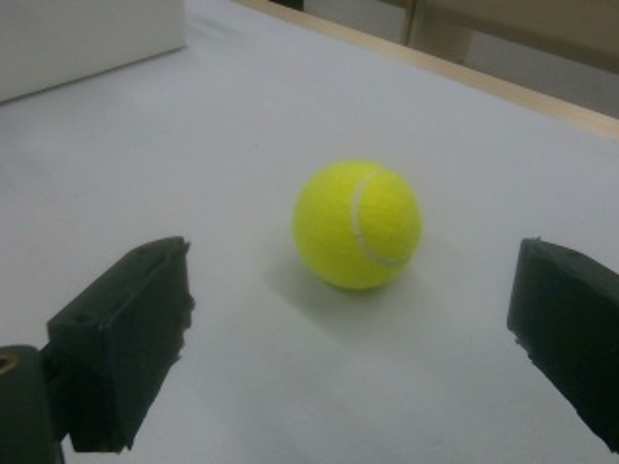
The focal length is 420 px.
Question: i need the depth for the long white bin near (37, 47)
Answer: 35.6 cm

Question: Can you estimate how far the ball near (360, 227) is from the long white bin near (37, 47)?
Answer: 33.9 cm

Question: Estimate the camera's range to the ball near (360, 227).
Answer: 19.5 cm

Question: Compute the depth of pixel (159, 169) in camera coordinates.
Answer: 30.9 cm

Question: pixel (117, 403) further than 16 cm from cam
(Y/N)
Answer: N

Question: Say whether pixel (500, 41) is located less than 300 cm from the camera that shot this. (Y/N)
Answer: Y

